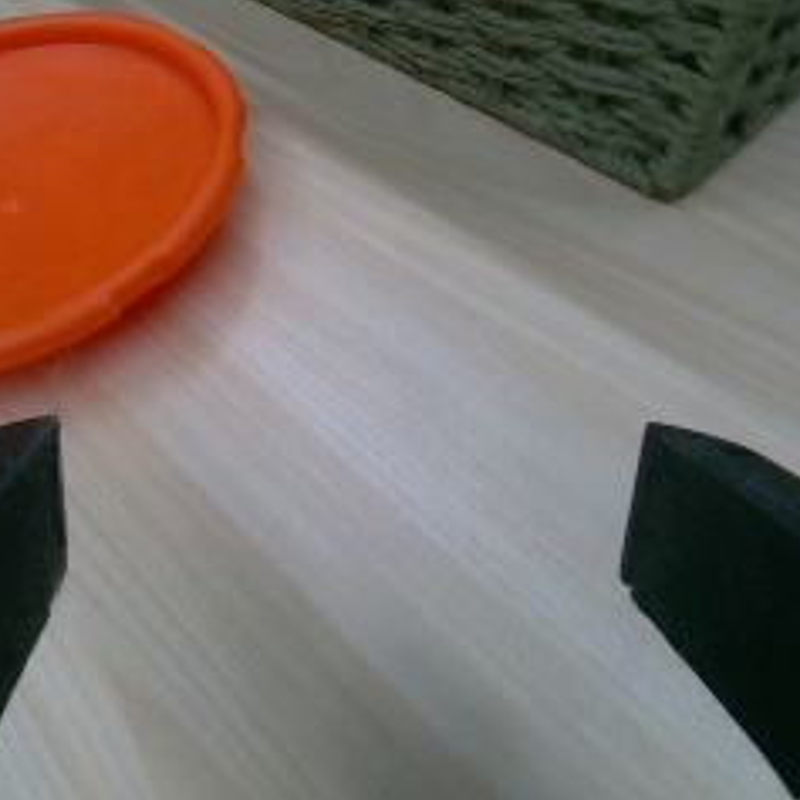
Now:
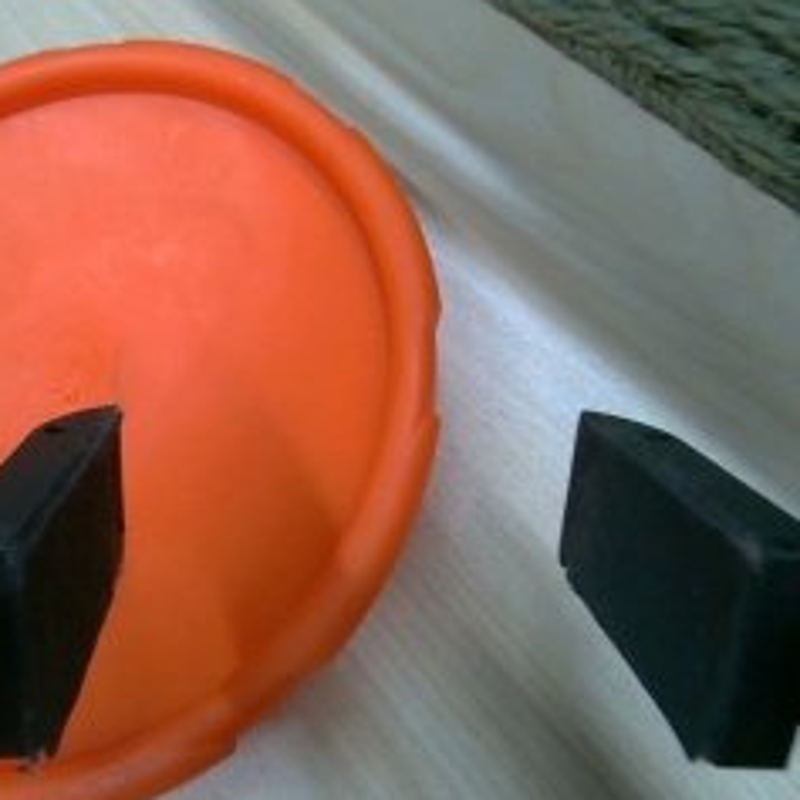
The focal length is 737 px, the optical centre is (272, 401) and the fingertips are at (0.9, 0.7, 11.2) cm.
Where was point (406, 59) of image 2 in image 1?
[233, 40]
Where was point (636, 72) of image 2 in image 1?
[361, 31]
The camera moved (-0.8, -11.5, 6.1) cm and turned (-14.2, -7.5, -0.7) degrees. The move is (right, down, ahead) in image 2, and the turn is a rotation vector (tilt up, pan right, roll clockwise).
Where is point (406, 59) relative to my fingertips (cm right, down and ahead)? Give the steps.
Match in image 1: (233, 40)
Lens distortion: small
With the camera's turn undone = (233, 40) rotated by (14.2, 7.5, 0.7) degrees = (338, -225)
Parallax in y = -225 - 59 = -284 px
Pixels from centre = -225 - 401 = -626 px
Depth = (focal length · move down - pixels from centre · move ahead) / parallax = (737 · (-11.5) - (-626) · 6.1) / (-284) = (-8475.5 - (-3818.6)) / (-284) = -4656.9 / (-284) = 16.4 cm
Right of the camera = (x - centre x) · depth / focal length = (406 - 272) · 16.4 / 737 = 3.0 cm
Down from the camera = (y - centre y) · depth / focal length = (59 - 401) · 16.4 / 737 = -7.6 cm
From the fingertips = (right, down, depth) - fingertips = (3.0, -7.6, 16.4) - (0.9, 0.7, 11.2) = (2.1, -8.3, 5.2) cm
If I closed now, would that point be between the fingertips? no
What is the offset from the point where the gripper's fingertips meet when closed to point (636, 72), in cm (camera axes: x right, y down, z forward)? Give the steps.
Match in image 1: (361, 31)
Lens distortion: small
With the camera's turn undone = (361, 31) rotated by (14.2, 7.5, 0.7) degrees = (495, -251)
Parallax in y = -251 - 72 = -323 px
Pixels from centre = -251 - 401 = -652 px
Depth = (focal length · move down - pixels from centre · move ahead) / parallax = (737 · (-11.5) - (-652) · 6.1) / (-323) = (-8475.5 - (-3977.2)) / (-323) = -4498.3 / (-323) = 13.9 cm
Right of the camera = (x - centre x) · depth / focal length = (636 - 272) · 13.9 / 737 = 6.9 cm
Down from the camera = (y - centre y) · depth / focal length = (72 - 401) · 13.9 / 737 = -6.2 cm
From the fingertips = (right, down, depth) - fingertips = (6.9, -6.2, 13.9) - (0.9, 0.7, 11.2) = (6.0, -6.9, 2.7) cm
If I closed now, would that point be between the fingertips? no
